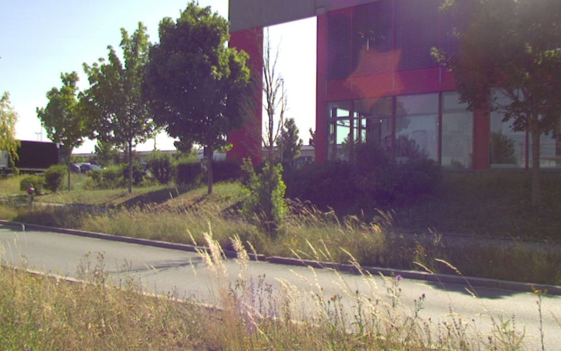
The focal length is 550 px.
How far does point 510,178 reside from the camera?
66.3ft

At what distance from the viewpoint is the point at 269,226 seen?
1245 centimetres

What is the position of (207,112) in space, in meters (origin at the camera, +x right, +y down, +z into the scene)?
(-2.95, -2.46, 21.81)

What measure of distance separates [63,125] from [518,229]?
2251cm

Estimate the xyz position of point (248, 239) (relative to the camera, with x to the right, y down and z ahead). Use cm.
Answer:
(-70, 136, 1183)

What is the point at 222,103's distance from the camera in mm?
25303

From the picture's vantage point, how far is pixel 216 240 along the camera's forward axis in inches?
469

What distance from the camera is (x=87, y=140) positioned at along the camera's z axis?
85.1 ft

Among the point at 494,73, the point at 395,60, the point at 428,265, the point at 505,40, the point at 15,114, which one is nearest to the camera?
the point at 428,265

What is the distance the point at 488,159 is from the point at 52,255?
18.3m

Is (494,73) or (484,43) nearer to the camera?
(484,43)

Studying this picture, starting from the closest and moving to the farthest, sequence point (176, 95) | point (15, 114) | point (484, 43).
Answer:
point (484, 43) → point (176, 95) → point (15, 114)

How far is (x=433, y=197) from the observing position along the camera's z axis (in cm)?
1865

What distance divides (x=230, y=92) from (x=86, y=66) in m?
8.06

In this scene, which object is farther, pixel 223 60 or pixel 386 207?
pixel 223 60

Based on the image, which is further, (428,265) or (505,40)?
(505,40)

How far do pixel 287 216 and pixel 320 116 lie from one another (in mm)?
16222

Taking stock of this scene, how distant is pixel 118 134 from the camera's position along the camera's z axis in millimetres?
24750

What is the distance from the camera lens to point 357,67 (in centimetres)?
2679

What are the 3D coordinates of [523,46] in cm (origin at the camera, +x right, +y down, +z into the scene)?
(679, -351, 1563)

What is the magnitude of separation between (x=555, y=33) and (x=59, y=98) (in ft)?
75.4

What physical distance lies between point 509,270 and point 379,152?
996 cm

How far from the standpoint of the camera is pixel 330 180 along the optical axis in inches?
728
